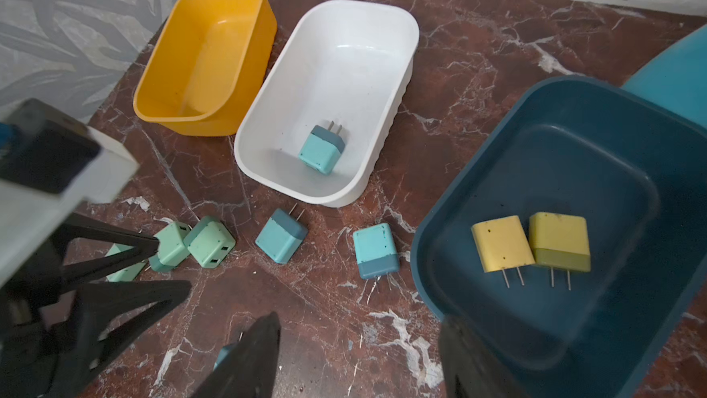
Q: Tell me which way, left or right, the TCP should go for the navy box at (605, 139).
A: right
Q: To aim at the white box at (355, 56), where should the TCP go, across and up or down? Give it in inches.
A: 0 left, 2 up
Q: What distance separates the navy box at (605, 139) from the camera? Give it in inches.
A: 11
Q: Estimate how far from the lens the white box at (355, 56) is. Give it in inches.
A: 16
